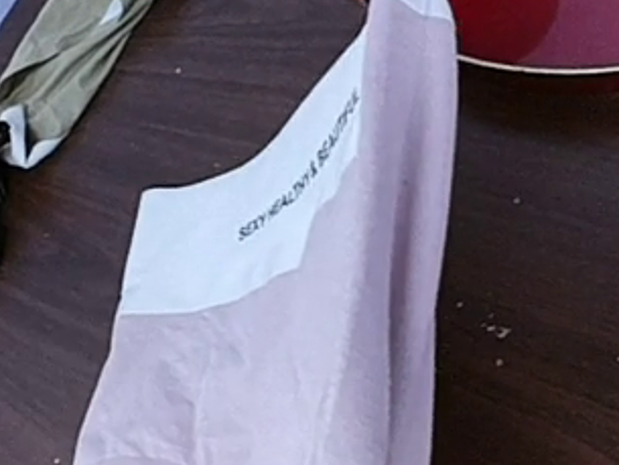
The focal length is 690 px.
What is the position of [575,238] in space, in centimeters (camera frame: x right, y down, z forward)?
(11.1, 0.3, 27.3)

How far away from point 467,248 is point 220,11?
0.24 meters

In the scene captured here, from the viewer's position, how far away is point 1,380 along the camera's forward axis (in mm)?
395

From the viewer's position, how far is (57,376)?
374 mm

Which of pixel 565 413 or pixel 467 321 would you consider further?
pixel 467 321

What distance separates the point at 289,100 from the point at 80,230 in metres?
0.15

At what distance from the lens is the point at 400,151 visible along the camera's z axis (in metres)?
0.15

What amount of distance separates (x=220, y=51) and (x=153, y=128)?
0.208ft

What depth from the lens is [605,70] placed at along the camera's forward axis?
0.890ft

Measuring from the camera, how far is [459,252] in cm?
29.5

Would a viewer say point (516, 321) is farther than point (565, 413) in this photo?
Yes

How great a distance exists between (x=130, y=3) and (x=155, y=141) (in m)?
0.12

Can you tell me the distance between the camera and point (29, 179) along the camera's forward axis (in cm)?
46.0

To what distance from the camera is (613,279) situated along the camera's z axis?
0.26 meters

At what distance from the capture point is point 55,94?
0.46m

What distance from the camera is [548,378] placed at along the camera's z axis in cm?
25.6

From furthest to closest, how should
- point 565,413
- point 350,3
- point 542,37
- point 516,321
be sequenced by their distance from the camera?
point 350,3
point 542,37
point 516,321
point 565,413

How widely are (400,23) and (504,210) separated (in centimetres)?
15.4

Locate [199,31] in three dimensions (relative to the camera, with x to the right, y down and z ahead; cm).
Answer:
(-7.3, -13.2, 43.8)

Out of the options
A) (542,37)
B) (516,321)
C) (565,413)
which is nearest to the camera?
(565,413)

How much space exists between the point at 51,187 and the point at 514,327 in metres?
0.32

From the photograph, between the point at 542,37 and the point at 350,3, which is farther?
the point at 350,3

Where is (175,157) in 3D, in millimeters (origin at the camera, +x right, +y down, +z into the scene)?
(-78, -44, 397)
